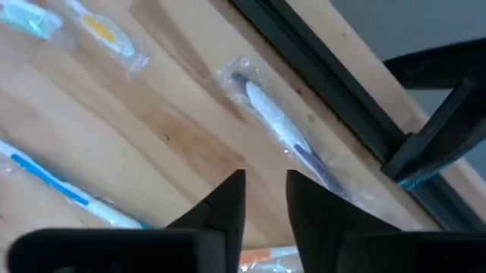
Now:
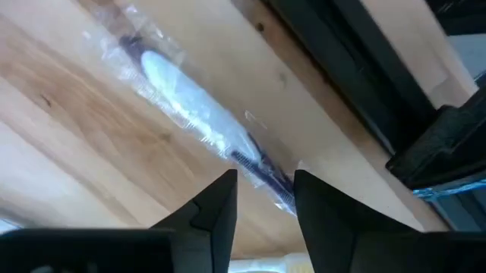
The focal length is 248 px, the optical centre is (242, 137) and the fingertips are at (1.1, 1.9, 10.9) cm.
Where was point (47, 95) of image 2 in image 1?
[168, 134]
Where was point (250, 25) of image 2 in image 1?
[293, 90]
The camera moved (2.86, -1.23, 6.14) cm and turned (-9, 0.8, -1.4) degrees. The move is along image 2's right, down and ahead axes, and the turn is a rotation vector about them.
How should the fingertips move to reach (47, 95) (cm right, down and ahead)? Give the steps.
Same point in image 1: (168, 134)
Lens distortion: small
Corrected for the turn = (168, 134) rotated by (9, -0.8, 1.4) degrees = (164, 93)
Disparity in x = 164 - 47 = 117 px
Pixels from centre = 164 - 242 = -78 px
Depth = (focal length · move right - pixels from centre · move ahead) / disparity = (248 · 2.86 - (-78) · 6.14) / 117 = (709.28 - (-478.92)) / 117 = 1188.2 / 117 = 10.2 cm
Right of the camera ≈ -8.2 cm
Down from the camera ≈ -1.8 cm
From the fingertips = (right, down, depth) - fingertips = (-8.2, -1.8, 10.2) - (1.1, 1.9, 10.9) = (-9.3, -3.7, -0.7) cm
Between the fingers? no
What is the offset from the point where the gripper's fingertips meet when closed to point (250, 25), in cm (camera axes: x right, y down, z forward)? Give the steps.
Same point in image 1: (293, 90)
Lens distortion: small
Corrected for the turn = (293, 90) rotated by (9, -0.8, 1.4) degrees = (293, 50)
Disparity in x = 293 - 250 = 43 px
Pixels from centre = 293 - 242 = 51 px
Depth = (focal length · move right - pixels from centre · move ahead) / disparity = (248 · 2.86 - 51 · 6.14) / 43 = (709.28 - 313.14) / 43 = 396.14 / 43 = 9.2 cm
Right of the camera = (x - centre x) · depth / focal length = (250 - 242) · 9.2 / 248 = 0.3 cm
Down from the camera = (y - centre y) · depth / focal length = (25 - 137) · 9.2 / 248 = -4.2 cm
From the fingertips = (right, down, depth) - fingertips = (0.3, -4.2, 9.2) - (1.1, 1.9, 10.9) = (-0.8, -6.1, -1.7) cm
Between the fingers? no
